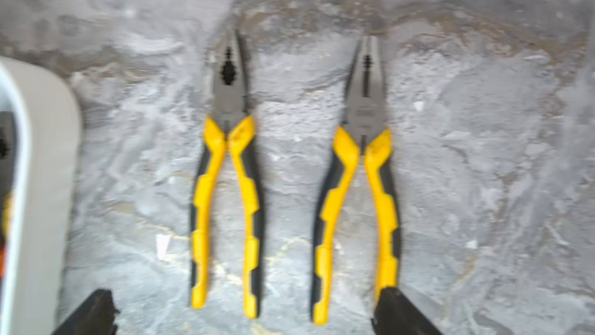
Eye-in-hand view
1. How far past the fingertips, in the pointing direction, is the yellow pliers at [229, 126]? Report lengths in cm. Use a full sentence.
Depth-wise, along the approach, the yellow pliers at [229, 126] lies in front of the fingers by 13.0 cm.
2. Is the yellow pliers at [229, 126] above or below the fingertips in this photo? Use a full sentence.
The yellow pliers at [229, 126] appears above the fingertips in the photo.
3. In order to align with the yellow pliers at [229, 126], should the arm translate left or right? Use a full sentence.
Aligning the TCP with the yellow pliers at [229, 126] requires a shift to the left.
